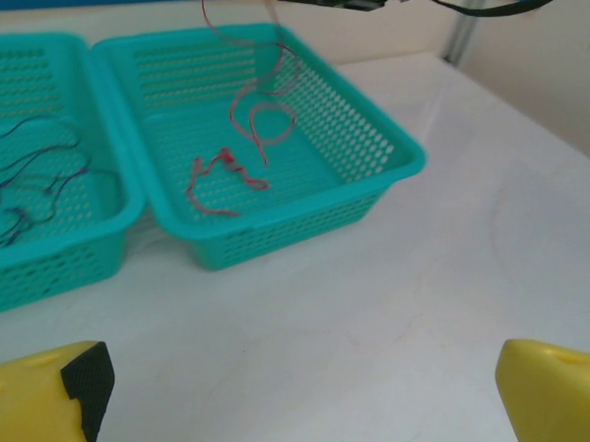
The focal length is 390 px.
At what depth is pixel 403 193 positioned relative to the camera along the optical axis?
1.624 ft

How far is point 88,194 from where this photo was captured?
0.431 meters

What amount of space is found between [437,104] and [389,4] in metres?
0.204

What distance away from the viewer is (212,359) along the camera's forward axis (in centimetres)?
32.8

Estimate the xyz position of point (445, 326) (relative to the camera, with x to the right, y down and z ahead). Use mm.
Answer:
(146, 102, 373)

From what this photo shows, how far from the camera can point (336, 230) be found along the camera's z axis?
0.439m

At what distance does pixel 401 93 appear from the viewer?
67.3cm

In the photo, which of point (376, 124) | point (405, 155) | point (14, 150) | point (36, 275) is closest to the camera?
point (36, 275)

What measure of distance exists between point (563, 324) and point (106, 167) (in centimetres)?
51.1

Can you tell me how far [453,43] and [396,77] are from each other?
21.5 centimetres

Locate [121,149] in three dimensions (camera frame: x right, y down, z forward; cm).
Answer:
(-15.2, -6.3, 33.8)

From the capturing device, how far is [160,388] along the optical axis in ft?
1.010

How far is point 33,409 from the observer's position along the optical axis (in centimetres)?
7.1

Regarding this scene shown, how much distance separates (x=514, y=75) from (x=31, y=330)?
0.859 m

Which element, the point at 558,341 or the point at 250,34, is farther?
the point at 250,34

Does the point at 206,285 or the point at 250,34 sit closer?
the point at 206,285

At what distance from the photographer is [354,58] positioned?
28.76 inches
